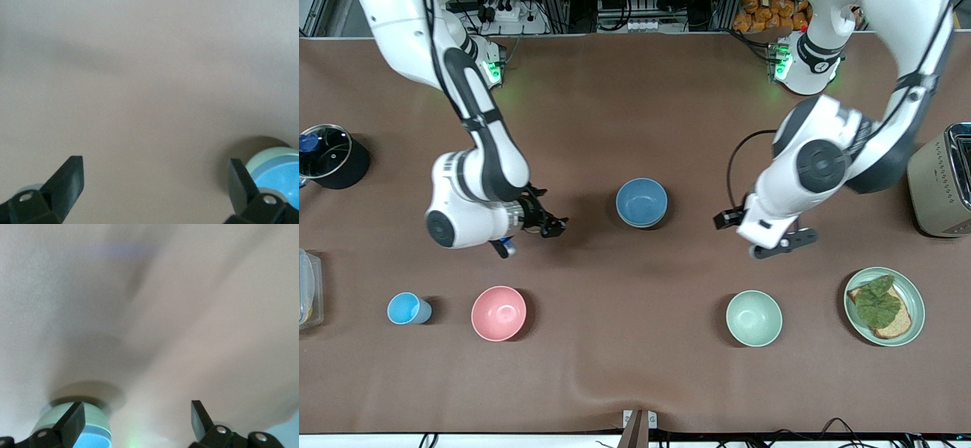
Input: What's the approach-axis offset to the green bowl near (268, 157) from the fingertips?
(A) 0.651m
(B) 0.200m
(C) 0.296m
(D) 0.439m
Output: B
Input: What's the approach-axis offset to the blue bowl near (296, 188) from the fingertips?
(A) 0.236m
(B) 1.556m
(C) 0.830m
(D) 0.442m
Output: A
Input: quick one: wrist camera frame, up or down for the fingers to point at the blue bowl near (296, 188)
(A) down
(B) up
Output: A
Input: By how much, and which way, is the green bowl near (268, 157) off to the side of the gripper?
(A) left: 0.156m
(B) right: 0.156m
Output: B
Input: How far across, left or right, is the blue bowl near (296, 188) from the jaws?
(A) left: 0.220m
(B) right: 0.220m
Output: B
